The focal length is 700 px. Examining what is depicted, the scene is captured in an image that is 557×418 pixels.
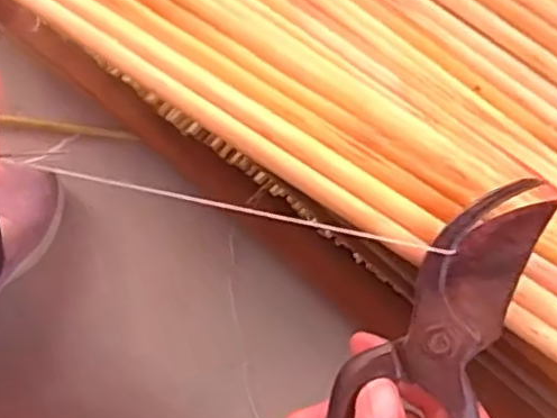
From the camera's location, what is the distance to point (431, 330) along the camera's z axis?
262 millimetres

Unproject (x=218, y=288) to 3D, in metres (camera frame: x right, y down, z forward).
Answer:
(-0.066, 0.085, 0.736)

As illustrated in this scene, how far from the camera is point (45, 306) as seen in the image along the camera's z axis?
0.73 m

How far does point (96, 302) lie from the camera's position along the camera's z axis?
73.6cm

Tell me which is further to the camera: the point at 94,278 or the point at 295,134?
the point at 94,278

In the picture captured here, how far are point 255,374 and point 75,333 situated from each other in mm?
201

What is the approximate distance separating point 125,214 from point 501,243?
547 millimetres

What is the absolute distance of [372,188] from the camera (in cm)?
28.4

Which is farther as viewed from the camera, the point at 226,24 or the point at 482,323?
the point at 226,24

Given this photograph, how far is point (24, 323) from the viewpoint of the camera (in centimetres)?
72.5

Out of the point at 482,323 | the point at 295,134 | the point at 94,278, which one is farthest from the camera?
the point at 94,278

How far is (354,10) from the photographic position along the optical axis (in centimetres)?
37.8

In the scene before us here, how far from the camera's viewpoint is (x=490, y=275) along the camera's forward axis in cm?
26.3

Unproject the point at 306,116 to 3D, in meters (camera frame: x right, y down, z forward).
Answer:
(0.010, -0.037, 0.298)

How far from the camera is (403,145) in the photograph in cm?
29.2

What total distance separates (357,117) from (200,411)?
471 millimetres

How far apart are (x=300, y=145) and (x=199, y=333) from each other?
46.5 cm

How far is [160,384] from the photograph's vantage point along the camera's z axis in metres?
0.70

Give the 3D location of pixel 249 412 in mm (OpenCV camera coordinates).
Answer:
(-29, 203, 678)

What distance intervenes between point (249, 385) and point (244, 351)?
37mm

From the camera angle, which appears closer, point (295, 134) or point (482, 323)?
point (482, 323)

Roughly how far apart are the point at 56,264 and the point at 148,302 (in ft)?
0.37

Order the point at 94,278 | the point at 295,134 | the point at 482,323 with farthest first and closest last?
the point at 94,278 → the point at 295,134 → the point at 482,323
